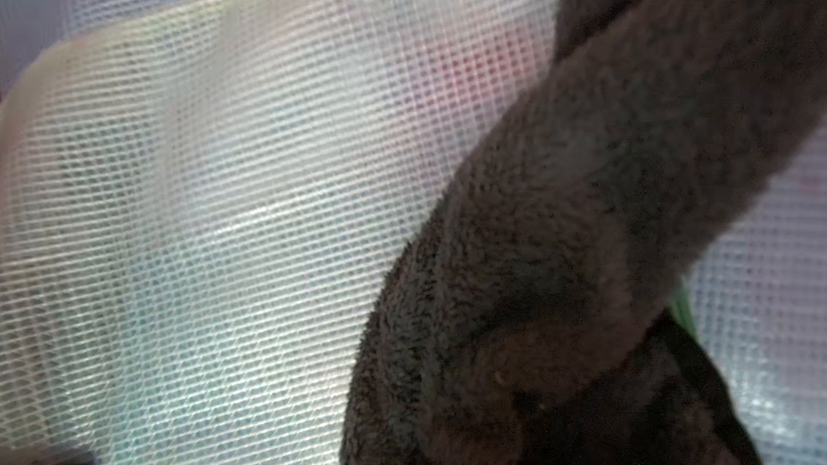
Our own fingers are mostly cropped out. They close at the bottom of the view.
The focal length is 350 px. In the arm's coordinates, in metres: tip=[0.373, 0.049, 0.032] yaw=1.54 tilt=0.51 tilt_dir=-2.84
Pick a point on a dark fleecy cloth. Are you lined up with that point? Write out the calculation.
Dark fleecy cloth: at (483, 455)
Where the gripper would land: (463, 459)
Gap right in the image ≈ 0.009 m
Gap up in the image ≈ 0.013 m
Image right, in the arm's axes = (cos(yaw), sin(yaw)) = (cos(1.54), sin(1.54)) = (0.031, 1.000)
Image up, in the arm's axes = (-sin(yaw), cos(yaw)) = (-1.000, 0.031)
Move = gap right × image right + gap up × image up = 0.009 × (0.031, 1.000) + 0.013 × (-1.000, 0.031) = (-0.013, 0.009) m
New position = tip + move = (0.373, 0.049) + (-0.013, 0.009) = (0.360, 0.058) m
Length of the move = √((-0.013)² + 0.009²) = 0.016 m
Lined up (within 0.02 m)? 0.016 < 0.02, so yes
